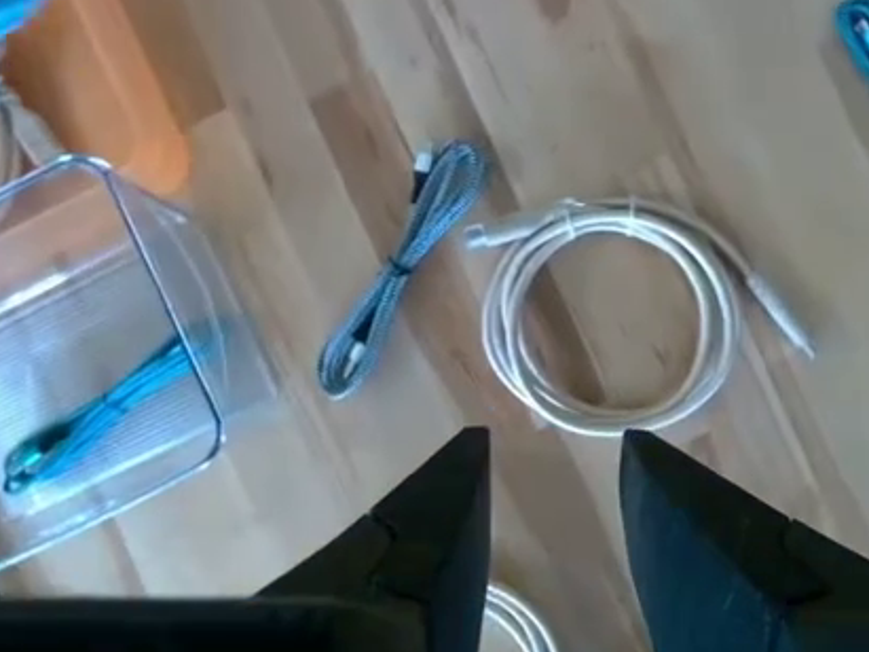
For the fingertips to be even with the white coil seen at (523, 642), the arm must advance 218mm.
